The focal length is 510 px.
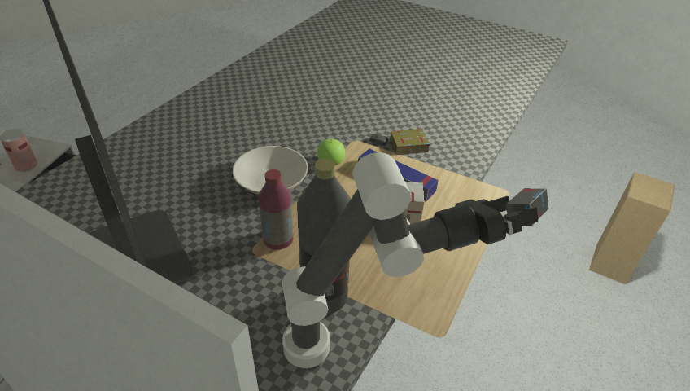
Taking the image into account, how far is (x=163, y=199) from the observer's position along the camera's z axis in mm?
1150

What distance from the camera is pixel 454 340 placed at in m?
1.922

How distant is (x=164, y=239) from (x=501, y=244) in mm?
1660

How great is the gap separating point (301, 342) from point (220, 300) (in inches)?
8.05

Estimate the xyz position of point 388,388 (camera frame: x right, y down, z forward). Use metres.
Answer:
(0.151, 0.671, 1.771)

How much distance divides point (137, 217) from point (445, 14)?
1450 millimetres

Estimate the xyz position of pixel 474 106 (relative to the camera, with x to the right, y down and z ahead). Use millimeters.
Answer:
(379, -260, 1490)

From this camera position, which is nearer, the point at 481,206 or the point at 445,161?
the point at 481,206

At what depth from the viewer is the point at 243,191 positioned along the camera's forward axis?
1.179m

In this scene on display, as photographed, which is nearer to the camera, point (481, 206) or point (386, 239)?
point (386, 239)

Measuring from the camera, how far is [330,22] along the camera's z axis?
75.21 inches

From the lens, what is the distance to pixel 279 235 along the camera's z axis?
40.18 inches

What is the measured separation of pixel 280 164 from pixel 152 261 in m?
0.385

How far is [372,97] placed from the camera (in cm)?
151.1

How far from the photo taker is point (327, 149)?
1.215 meters

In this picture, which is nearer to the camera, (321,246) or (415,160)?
(321,246)

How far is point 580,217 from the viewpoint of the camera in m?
2.450
